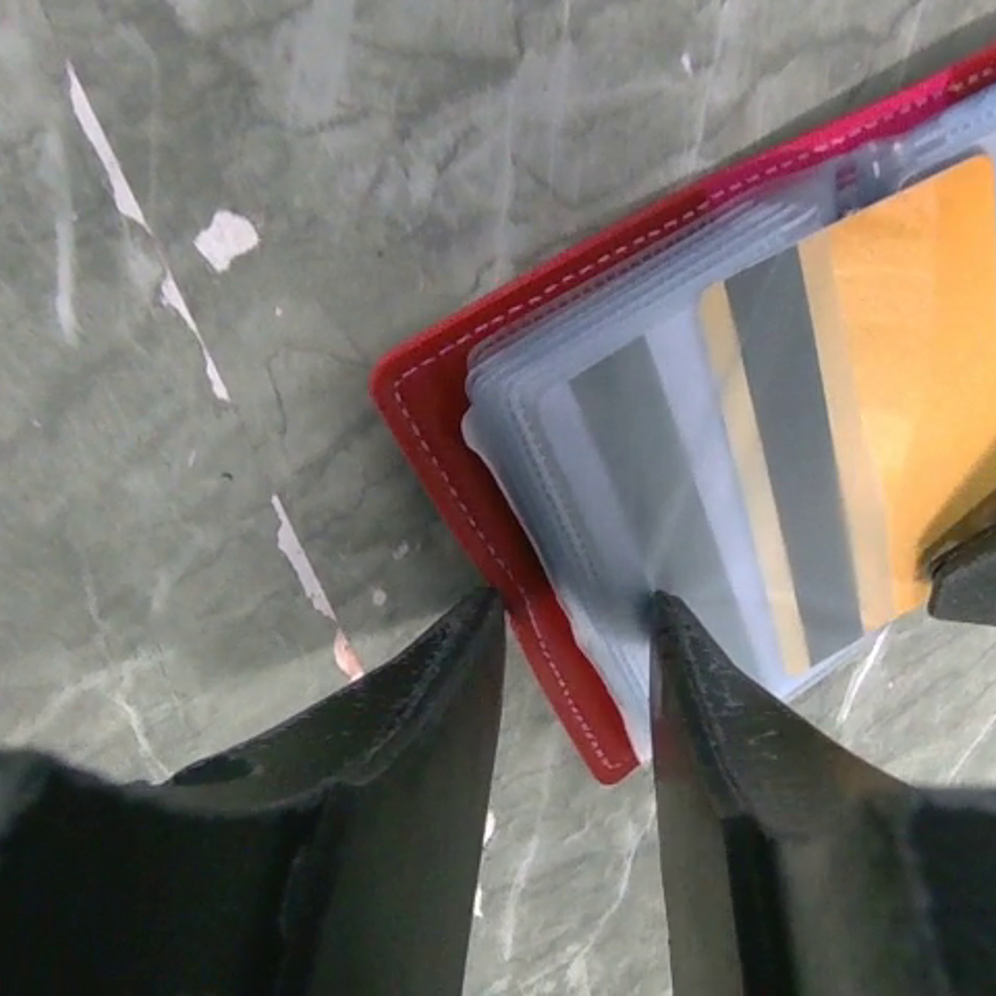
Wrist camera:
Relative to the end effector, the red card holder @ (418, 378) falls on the left.
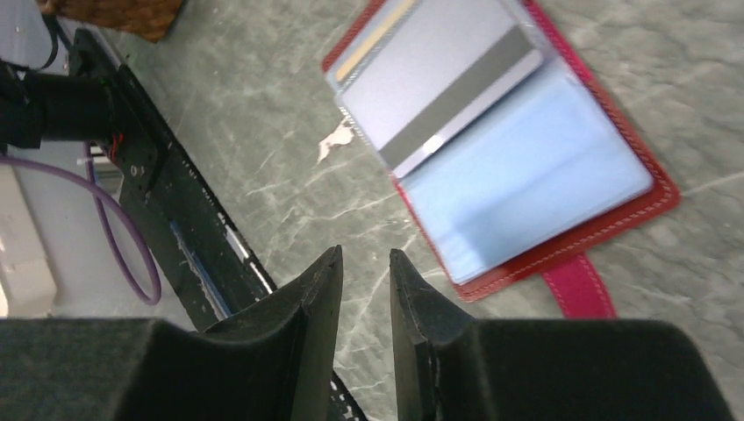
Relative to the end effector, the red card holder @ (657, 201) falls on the right.
